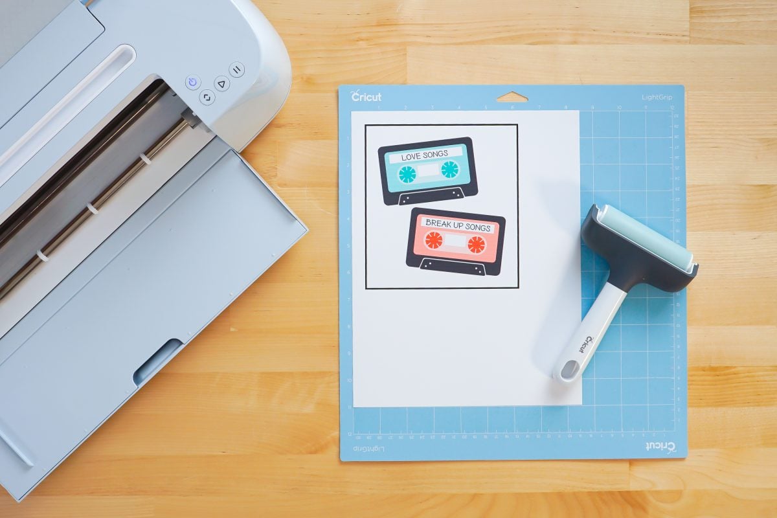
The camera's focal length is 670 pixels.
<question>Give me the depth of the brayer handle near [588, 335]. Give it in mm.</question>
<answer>Close to 615 mm.</answer>
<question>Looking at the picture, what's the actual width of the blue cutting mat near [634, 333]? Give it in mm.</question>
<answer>My estimate is 337 mm.</answer>
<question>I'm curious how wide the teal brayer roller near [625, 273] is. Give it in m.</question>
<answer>Approximately 0.098 m.</answer>
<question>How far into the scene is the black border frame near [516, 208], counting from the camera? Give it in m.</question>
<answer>I'd say 0.636 m.</answer>
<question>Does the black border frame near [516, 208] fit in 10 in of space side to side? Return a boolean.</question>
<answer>true</answer>
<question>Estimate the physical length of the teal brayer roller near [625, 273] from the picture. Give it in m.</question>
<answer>It's about 0.160 m long.</answer>
